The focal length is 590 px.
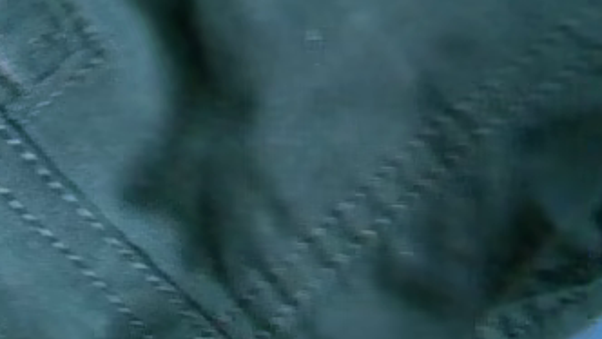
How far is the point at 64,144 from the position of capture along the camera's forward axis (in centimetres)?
11.4

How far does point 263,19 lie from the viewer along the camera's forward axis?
10.9 cm

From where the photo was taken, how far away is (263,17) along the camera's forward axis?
4.28 inches

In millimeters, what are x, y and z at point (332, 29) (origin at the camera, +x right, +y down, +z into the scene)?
(6, -26, 108)

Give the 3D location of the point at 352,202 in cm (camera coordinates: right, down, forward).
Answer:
(1.0, 0.6, 11.2)

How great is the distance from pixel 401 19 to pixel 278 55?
0.023 meters

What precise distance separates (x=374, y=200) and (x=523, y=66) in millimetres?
37

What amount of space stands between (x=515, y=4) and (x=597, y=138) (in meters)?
0.030

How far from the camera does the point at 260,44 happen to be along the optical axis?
10.9 cm

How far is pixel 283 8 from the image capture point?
0.355 feet

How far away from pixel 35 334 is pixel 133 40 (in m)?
0.062

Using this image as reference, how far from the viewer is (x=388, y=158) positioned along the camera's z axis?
111 millimetres

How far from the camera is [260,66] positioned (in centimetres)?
11.0

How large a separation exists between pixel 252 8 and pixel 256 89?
0.015 meters

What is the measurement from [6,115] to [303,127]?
56 mm

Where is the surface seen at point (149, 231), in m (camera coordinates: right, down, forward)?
(-0.028, 0.012, 0.114)

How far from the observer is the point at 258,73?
110 mm

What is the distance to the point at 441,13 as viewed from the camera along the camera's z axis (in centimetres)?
10.5
